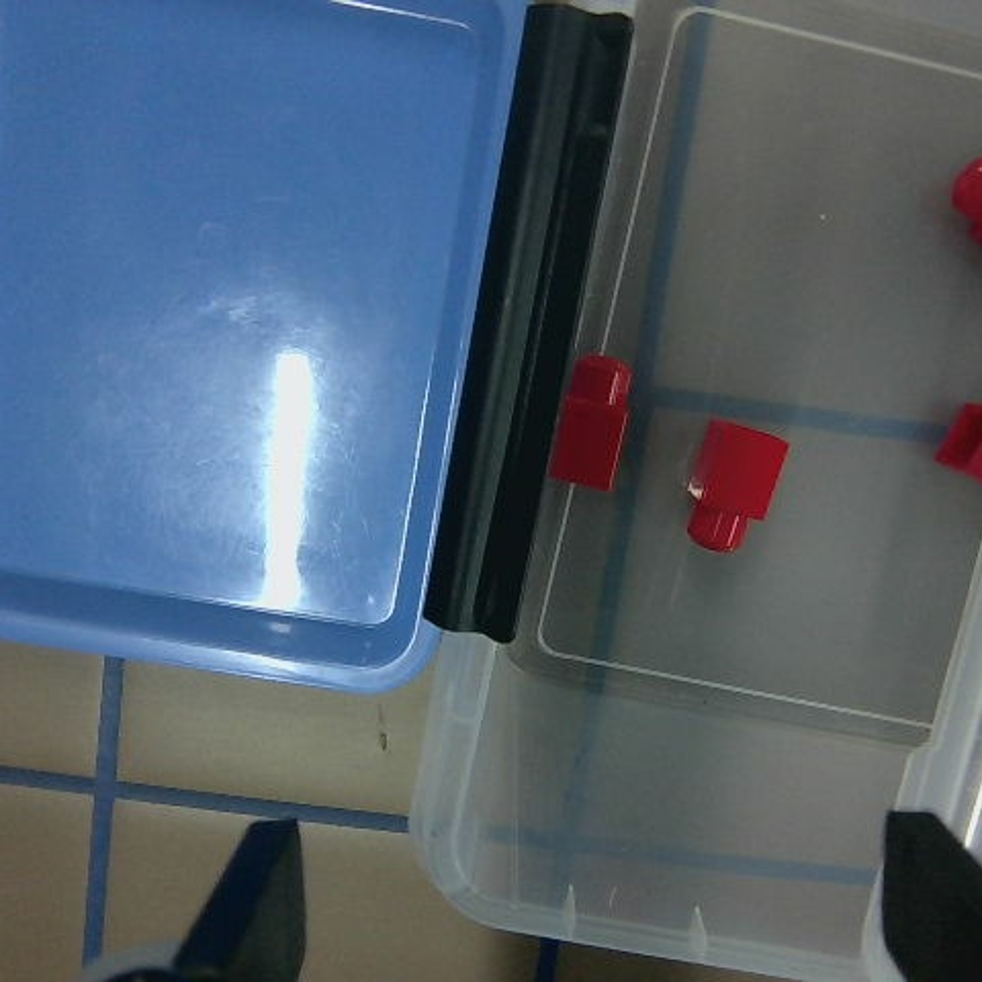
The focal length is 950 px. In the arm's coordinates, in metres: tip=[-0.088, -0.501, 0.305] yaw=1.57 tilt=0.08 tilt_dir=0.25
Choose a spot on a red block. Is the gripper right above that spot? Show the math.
Red block: at (737, 471)
Spot straight below the gripper: (526, 496)
Error right in the image ≈ 0.093 m
Error up in the image ≈ 0.018 m
Image right, in the arm's axes = (cos(yaw), sin(yaw)) = (cos(1.57), sin(1.57)) = (0.001, 1.000)
Image up, in the arm's axes = (-sin(yaw), cos(yaw)) = (-1.000, 0.001)
Move = error right × image right + error up × image up = 0.093 × (0.001, 1.000) + 0.018 × (-1.000, 0.001) = (-0.018, 0.093) m
Target = tip + move = (-0.088, -0.501) + (-0.018, 0.093) = (-0.106, -0.408) m
Length of the move = √((-0.018)² + 0.093²) = 0.095 m
Lined up (within 0.02 m)? 0.095 ≥ 0.02, so no
